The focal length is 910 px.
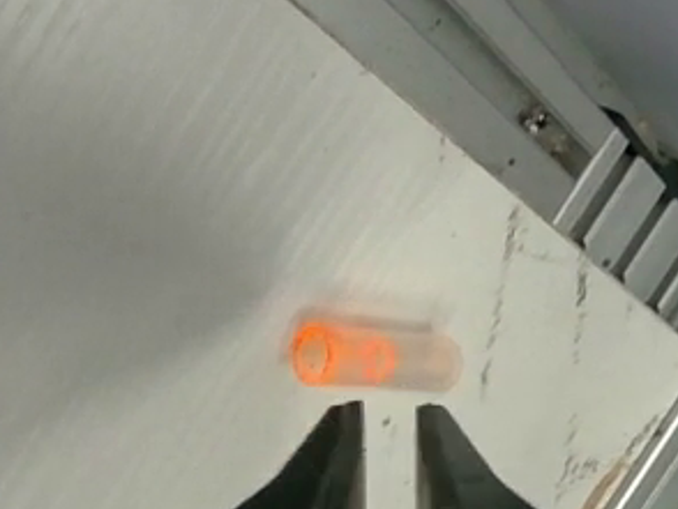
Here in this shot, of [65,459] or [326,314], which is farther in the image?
[326,314]

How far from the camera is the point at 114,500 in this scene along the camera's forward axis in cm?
17.7

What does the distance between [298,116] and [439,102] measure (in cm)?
5.1

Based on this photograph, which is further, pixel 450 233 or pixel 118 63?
pixel 450 233

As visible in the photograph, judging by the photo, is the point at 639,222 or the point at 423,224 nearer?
the point at 423,224

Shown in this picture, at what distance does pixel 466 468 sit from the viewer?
4.51 inches

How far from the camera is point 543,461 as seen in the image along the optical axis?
0.265m

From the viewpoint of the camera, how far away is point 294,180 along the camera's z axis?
17.0 cm

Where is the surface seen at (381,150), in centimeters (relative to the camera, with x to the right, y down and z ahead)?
(0.9, -2.0, 17.9)

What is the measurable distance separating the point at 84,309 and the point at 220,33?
5.2 centimetres

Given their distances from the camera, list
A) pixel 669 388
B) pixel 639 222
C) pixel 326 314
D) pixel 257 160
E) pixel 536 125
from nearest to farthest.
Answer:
pixel 257 160, pixel 326 314, pixel 536 125, pixel 639 222, pixel 669 388

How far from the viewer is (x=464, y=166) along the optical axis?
193 mm

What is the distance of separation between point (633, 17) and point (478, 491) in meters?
0.163

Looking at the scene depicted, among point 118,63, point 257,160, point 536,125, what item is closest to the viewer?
point 118,63

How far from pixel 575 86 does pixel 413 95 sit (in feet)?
0.187

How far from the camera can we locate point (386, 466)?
8.71 inches

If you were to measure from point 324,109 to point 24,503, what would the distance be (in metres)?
0.089

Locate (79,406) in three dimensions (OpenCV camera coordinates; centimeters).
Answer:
(-4.6, 2.7, 16.3)

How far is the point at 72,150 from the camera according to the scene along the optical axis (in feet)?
0.469

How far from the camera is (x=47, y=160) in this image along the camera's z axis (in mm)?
141

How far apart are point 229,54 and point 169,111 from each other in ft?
0.045

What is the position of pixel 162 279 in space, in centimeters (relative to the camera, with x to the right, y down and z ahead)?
(-3.1, 0.4, 16.2)

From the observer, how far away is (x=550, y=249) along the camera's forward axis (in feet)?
0.732
